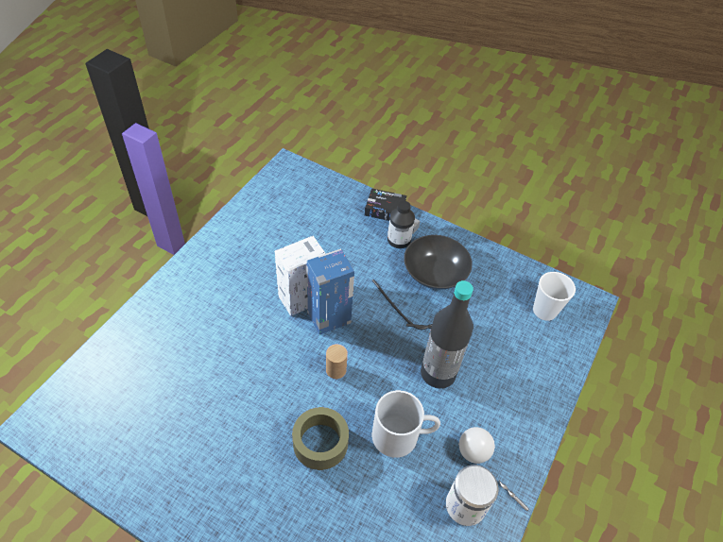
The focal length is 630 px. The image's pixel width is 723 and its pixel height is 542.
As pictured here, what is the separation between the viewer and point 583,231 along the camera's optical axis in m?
2.802

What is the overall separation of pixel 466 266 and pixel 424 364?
0.977 feet

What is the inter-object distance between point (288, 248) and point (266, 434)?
0.376m

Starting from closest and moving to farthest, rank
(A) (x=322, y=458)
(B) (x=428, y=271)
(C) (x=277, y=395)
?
(A) (x=322, y=458) < (C) (x=277, y=395) < (B) (x=428, y=271)

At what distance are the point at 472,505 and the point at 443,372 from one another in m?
0.276

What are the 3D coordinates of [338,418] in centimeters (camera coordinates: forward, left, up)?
(120.8, 4.3, -28.3)

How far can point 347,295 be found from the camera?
1307mm

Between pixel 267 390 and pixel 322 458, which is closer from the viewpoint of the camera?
pixel 322 458

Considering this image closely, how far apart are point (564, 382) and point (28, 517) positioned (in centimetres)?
165.7

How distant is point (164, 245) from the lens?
2574 mm

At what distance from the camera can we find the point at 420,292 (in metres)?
1.464

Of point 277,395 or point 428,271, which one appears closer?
point 277,395

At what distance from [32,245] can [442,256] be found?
6.187 feet

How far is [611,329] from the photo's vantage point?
2.488 m

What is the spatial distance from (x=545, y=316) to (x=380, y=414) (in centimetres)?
45.5

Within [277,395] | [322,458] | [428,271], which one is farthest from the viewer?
[428,271]

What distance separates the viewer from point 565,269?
2.663 m

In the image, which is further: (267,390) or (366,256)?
(366,256)

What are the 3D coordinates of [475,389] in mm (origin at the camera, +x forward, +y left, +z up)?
(1316, -238, -247)

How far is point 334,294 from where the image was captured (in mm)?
1281

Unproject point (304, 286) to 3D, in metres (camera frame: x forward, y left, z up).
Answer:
(1.348, 0.121, -0.033)

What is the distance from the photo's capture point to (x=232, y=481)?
1171 millimetres

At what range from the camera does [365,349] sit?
1.361 m
